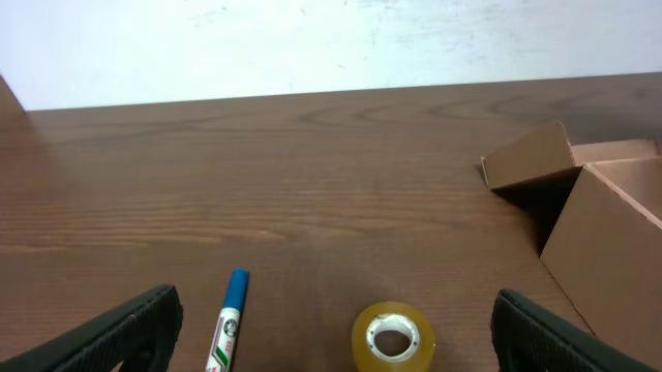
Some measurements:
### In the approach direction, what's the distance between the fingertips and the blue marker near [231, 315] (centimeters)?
11.2 cm

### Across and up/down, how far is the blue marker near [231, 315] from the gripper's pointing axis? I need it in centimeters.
Left by 7.6 cm, down by 12.5 cm

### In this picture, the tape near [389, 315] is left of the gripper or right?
Right

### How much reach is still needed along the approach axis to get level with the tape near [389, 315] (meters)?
0.103 m

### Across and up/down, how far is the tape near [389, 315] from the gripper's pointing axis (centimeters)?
Right by 4.0 cm, down by 11.5 cm

